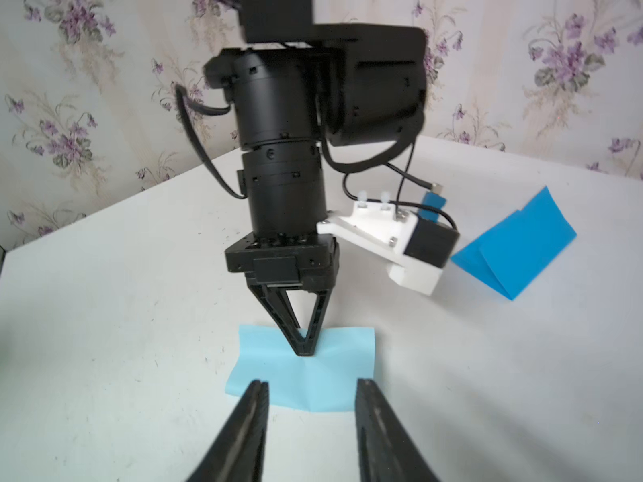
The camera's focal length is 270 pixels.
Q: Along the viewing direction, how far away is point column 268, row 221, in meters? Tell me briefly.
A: Point column 268, row 221 has a depth from the camera of 0.184 m.
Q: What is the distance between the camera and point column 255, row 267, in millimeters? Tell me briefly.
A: Point column 255, row 267 appears at a camera distance of 169 mm.
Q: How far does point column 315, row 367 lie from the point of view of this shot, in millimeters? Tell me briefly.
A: The range from the camera to point column 315, row 367 is 229 mm.
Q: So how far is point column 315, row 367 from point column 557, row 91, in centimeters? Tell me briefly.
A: Straight-line distance, point column 315, row 367 to point column 557, row 91: 48.5 cm.
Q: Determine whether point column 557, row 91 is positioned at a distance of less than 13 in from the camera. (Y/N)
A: N
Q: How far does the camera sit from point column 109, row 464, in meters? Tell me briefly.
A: The camera sees point column 109, row 464 at a depth of 0.192 m.
